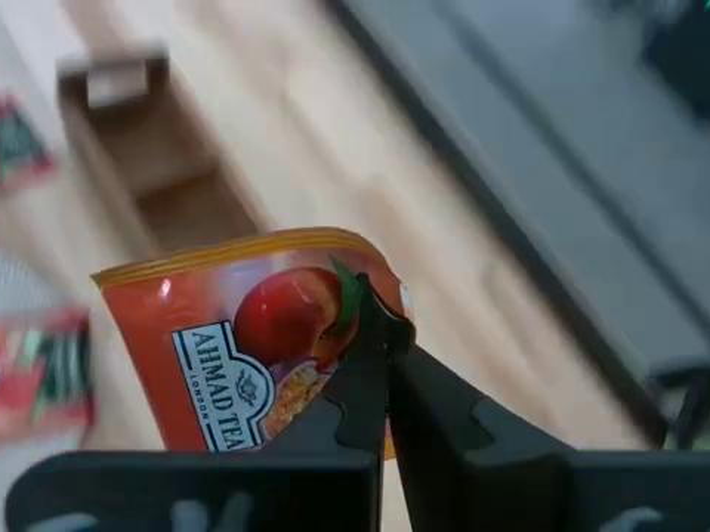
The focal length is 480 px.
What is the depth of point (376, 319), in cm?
10.8
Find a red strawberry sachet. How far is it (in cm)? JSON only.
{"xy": [14, 382], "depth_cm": 25.9}
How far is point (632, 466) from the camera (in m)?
0.036
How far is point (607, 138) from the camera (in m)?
1.931
